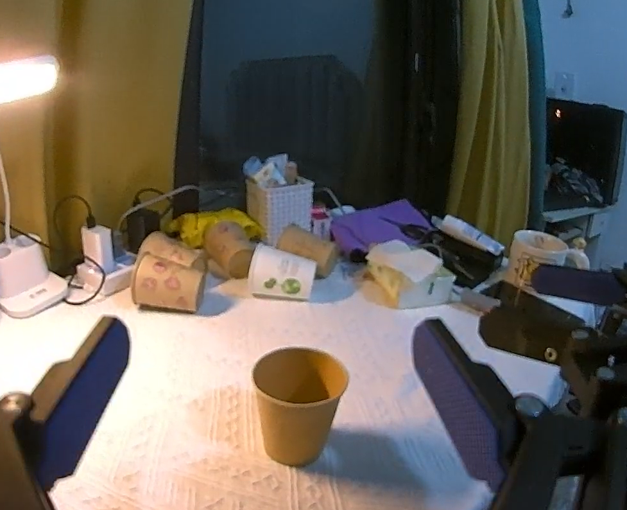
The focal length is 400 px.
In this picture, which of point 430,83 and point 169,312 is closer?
point 169,312

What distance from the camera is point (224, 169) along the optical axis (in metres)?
0.78

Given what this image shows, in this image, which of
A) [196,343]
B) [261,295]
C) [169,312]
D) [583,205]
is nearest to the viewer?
[196,343]

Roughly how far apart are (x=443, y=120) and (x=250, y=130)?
68.9cm

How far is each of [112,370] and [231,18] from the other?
0.78m

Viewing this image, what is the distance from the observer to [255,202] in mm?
707

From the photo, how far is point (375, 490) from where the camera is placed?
0.871 feet

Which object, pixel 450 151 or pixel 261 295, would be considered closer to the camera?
pixel 261 295

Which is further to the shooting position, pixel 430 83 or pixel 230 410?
pixel 430 83

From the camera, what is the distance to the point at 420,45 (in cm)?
110.6

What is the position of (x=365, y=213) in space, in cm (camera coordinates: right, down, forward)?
(10.6, -8.2, 78.8)

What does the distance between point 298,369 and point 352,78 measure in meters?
0.98

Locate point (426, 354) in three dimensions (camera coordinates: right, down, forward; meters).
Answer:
(0.034, 0.030, 0.113)

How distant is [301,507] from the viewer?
0.25 m

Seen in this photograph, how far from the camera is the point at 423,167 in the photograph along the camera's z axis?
1247 mm

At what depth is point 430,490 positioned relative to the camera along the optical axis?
0.26m

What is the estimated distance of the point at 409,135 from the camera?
47.41 inches

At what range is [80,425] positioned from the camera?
7.9 centimetres

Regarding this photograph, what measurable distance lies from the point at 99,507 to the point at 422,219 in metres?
0.72

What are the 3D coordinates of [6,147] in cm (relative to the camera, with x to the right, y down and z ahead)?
(-39.6, -13.2, 38.1)

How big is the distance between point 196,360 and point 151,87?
40.7 centimetres

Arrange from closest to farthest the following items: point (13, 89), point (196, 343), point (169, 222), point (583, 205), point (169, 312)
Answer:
point (13, 89)
point (196, 343)
point (169, 312)
point (169, 222)
point (583, 205)

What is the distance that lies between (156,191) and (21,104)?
10.03 inches
